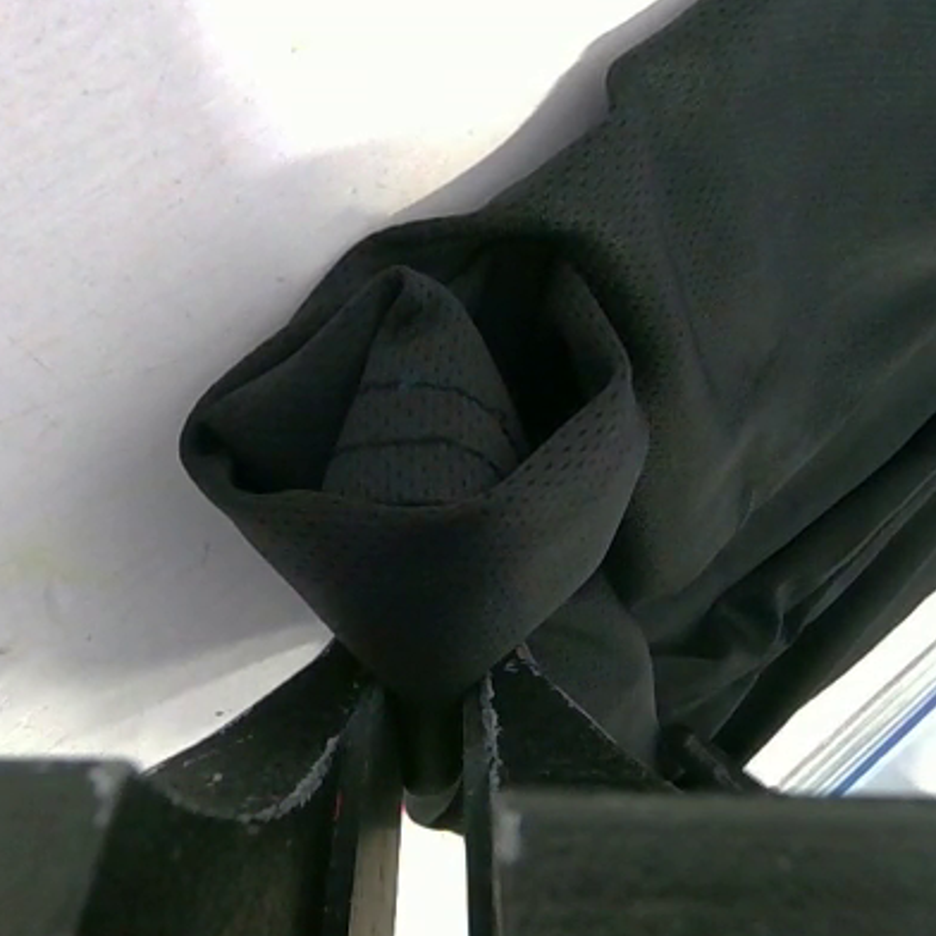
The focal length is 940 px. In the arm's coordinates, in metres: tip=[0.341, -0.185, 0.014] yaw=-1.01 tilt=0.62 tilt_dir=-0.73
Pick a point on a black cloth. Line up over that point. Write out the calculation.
Black cloth: pixel (664, 419)
Spot straight below the gripper: (427, 589)
Error right in the picture ≈ 0.037 m
Error up in the picture ≈ 0.025 m
Picture right, in the arm's axes = (cos(yaw), sin(yaw)) = (cos(-1.01), sin(-1.01)) = (0.532, -0.847)
Picture up, in the arm's axes = (-sin(yaw), cos(yaw)) = (0.847, 0.532)
Move = error right · picture right + error up · picture up = 0.037 · (0.532, -0.847) + 0.025 · (0.847, 0.532) = (0.041, -0.018) m
Goal = tip + move = (0.341, -0.185) + (0.041, -0.018) = (0.382, -0.203) m
Distance to move = √(0.041² + (-0.018)²) = 0.045 m
Lined up to begin with (within 0.02 m)? 0.045 ≥ 0.02, so no
